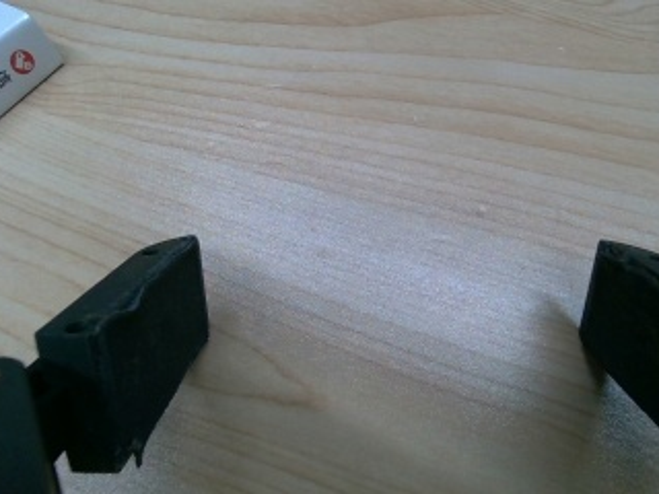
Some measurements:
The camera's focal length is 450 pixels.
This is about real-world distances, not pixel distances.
the point at (322, 173) ↔ the point at (106, 169) distance ... 58 mm.
the point at (377, 418) or the point at (106, 169) farther away ... The point at (106, 169).
nearer to lens (the point at (651, 188) / the point at (546, 402)) ... The point at (546, 402).
the point at (322, 173) depth value ... 119 mm.
the point at (427, 215) depth value ... 112 mm.
distance camera to the point at (639, 231) ... 107 mm.
